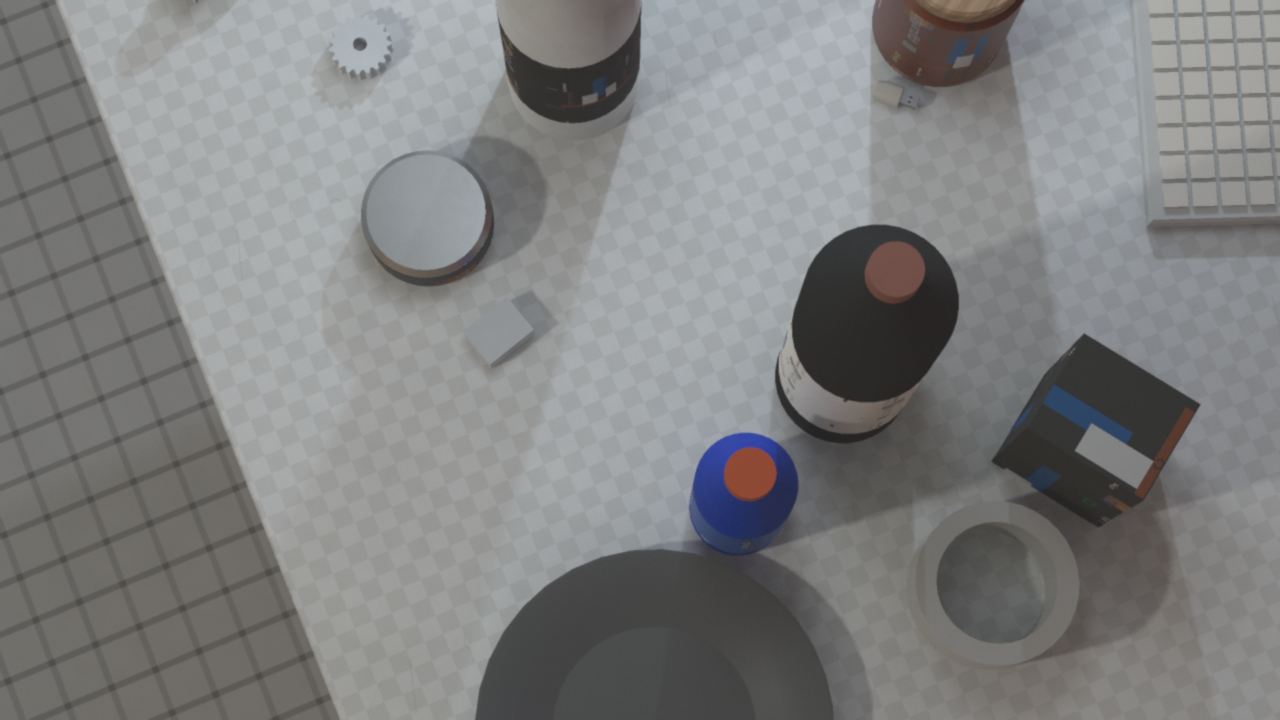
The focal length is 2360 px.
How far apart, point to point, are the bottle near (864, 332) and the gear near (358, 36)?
It comes to 0.47 m.

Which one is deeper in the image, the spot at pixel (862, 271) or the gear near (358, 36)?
Probably the gear near (358, 36).

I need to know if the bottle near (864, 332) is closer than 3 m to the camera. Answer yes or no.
Yes.

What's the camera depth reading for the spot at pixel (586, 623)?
Maybe 1.50 m.

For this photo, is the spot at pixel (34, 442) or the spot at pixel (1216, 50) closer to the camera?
It looks like the spot at pixel (1216, 50) is nearer.

